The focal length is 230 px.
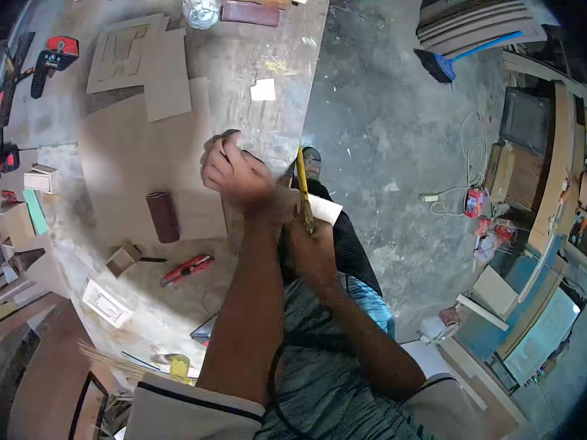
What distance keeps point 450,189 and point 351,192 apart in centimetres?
86.2

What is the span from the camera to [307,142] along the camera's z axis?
45.82 inches

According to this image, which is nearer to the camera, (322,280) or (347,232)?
(322,280)

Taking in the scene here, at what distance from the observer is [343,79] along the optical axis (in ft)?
3.456

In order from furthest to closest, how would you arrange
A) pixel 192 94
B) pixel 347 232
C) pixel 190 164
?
pixel 347 232 > pixel 190 164 > pixel 192 94

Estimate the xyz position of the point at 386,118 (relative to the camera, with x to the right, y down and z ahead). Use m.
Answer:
(0.559, -0.604, 1.172)

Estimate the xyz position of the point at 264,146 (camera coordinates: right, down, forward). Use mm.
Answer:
(-50, -133, 390)

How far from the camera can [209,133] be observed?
36.2cm

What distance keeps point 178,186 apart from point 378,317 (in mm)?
522

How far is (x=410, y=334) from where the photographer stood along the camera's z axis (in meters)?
1.929

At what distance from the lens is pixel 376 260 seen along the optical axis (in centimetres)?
156.5

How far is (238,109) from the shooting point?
0.352 m

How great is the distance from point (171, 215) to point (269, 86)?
30.3 cm

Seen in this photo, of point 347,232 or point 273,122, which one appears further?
point 347,232

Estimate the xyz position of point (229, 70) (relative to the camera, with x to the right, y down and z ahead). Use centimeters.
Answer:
(-10.6, -26.4, 32.0)

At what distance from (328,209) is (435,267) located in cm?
177.6

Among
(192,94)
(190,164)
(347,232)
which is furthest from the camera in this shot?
(347,232)

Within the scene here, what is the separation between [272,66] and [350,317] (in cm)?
43.9

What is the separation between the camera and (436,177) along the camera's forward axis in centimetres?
135.7

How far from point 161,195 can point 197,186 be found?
0.241 feet

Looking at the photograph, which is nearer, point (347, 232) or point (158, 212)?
point (158, 212)

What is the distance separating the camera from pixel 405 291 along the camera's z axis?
5.718 ft

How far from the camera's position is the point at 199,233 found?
43.4cm
